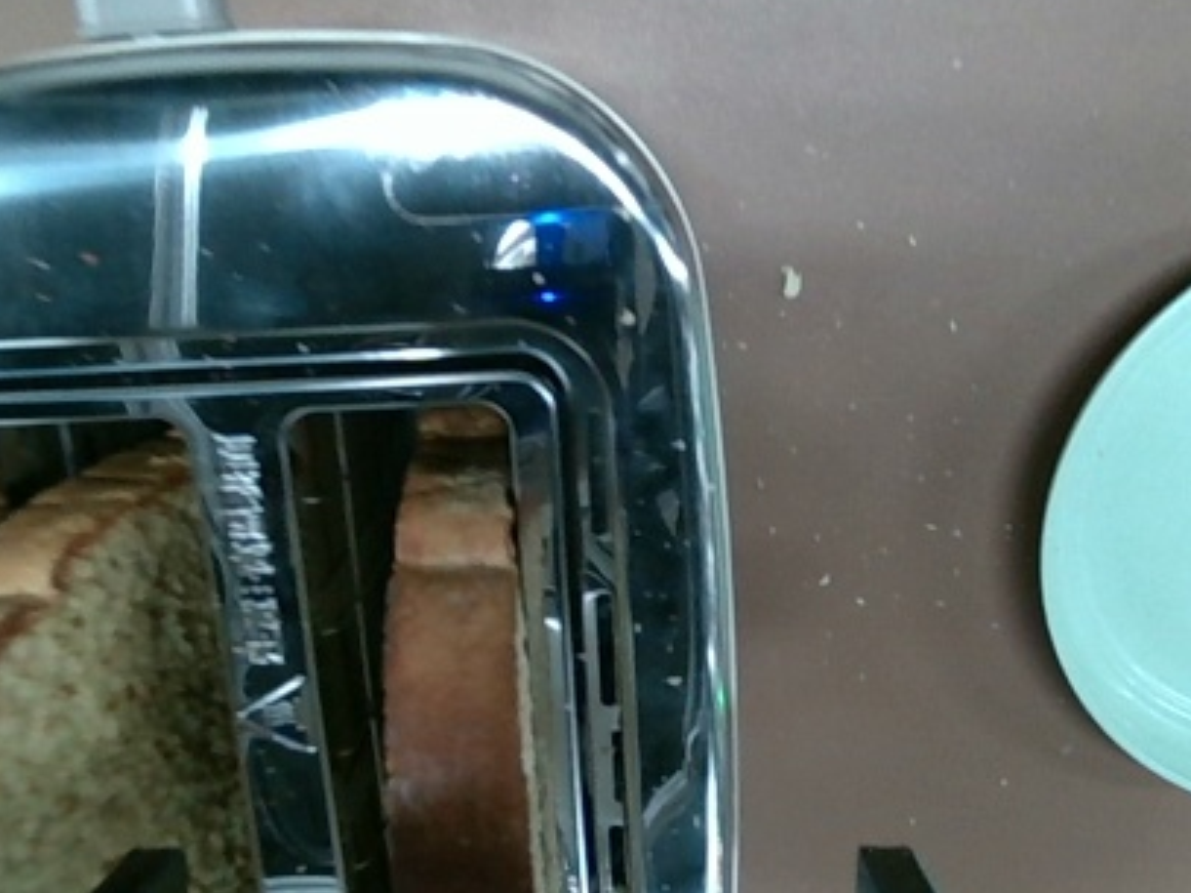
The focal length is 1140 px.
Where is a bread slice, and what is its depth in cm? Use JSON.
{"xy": [455, 786], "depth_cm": 15.0}
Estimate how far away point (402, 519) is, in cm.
18.0
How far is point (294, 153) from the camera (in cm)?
16.9
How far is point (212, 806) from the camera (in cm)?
21.9
